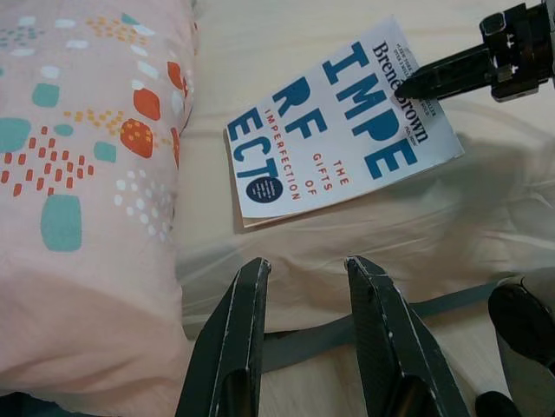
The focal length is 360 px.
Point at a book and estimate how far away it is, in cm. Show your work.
Location: (338, 143)
Endpoints: (233, 186), (402, 98)
Size in pixels = √((402 − 233)² + (186 − 98)²) = 191 px
Physical size ≈ 17.9 cm
Depth = focal length × physical size / size in pixels = 360 × 17.9 / 191 = 33.7 cm
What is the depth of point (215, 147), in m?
0.397
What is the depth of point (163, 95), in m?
0.337
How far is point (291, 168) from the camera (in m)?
0.353
